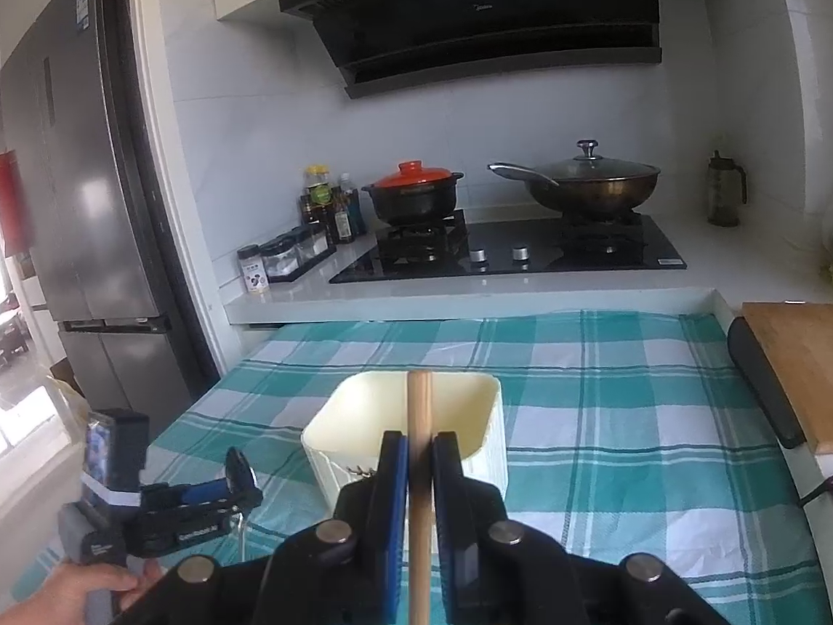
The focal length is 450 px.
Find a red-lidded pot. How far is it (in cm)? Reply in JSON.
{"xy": [417, 194], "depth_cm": 100.1}
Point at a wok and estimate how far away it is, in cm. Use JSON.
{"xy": [591, 187], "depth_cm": 80.8}
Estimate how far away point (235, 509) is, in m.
0.33
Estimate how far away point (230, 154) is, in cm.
100.5
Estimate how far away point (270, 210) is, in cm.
117.3
